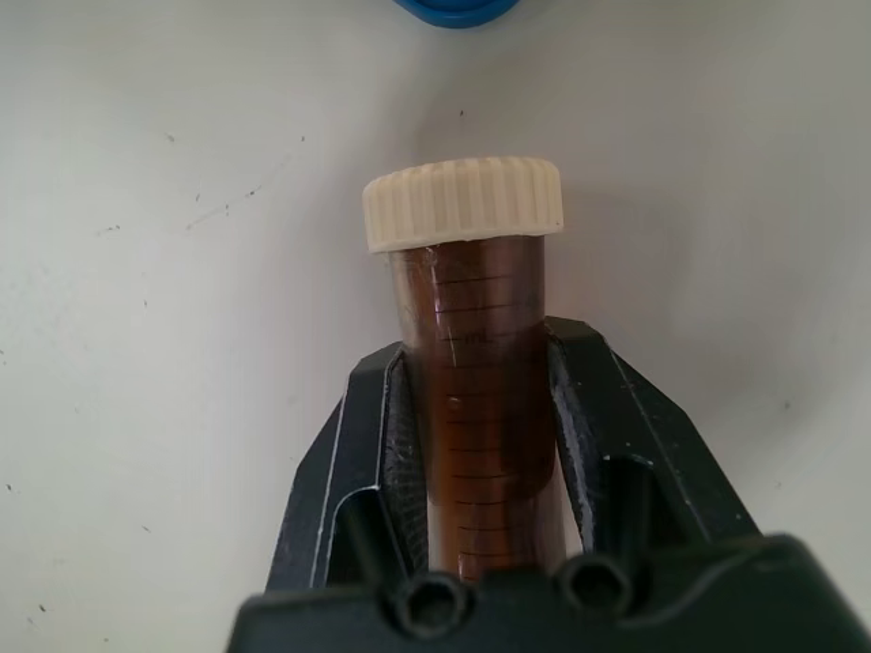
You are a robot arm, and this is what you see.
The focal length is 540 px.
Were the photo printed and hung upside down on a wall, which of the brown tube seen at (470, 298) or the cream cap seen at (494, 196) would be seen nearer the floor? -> The cream cap
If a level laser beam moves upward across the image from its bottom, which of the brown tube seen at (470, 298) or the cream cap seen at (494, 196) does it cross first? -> The brown tube
